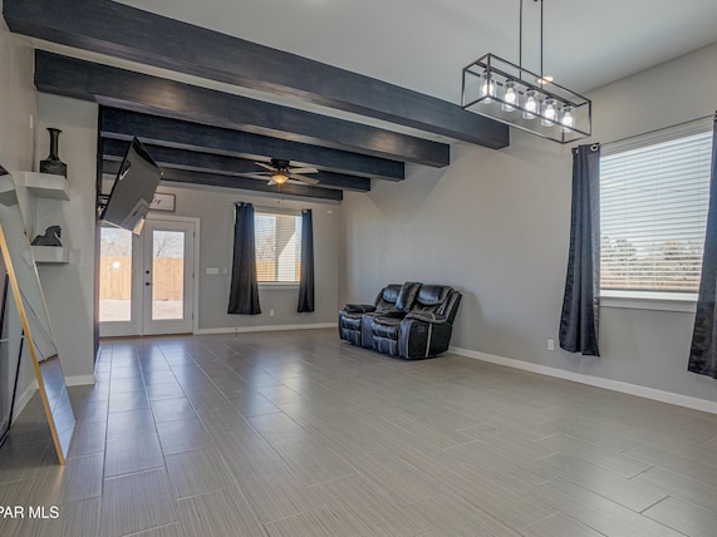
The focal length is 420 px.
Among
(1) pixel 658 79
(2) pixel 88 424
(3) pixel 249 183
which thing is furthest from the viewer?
(3) pixel 249 183

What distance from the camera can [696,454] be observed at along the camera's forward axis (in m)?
2.51

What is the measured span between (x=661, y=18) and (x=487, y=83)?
64.5 inches

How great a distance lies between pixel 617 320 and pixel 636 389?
65 cm

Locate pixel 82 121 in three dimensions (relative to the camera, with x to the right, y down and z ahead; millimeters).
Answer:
(-2692, -1442, 4169)

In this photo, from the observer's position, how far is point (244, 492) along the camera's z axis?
2.10m

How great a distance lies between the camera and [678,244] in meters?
3.58

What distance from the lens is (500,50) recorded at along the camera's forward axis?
3.51 metres

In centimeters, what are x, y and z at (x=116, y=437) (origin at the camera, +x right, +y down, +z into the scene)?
(-162, 113, 285)

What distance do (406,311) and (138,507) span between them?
460 cm

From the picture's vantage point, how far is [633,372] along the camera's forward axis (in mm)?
3847

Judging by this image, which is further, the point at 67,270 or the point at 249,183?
the point at 249,183

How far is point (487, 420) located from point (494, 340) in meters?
2.36

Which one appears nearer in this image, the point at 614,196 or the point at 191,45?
the point at 191,45

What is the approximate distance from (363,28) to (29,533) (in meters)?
3.61

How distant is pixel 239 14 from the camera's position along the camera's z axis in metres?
3.13

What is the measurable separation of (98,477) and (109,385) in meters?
2.14

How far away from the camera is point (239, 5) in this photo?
119 inches

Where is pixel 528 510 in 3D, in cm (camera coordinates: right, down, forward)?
(79, 113, 192)

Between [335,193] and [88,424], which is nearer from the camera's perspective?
[88,424]

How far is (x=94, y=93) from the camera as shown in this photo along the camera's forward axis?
384cm

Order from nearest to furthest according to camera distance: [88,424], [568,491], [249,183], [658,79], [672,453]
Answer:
[568,491] → [672,453] → [88,424] → [658,79] → [249,183]

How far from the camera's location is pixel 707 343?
3250 millimetres
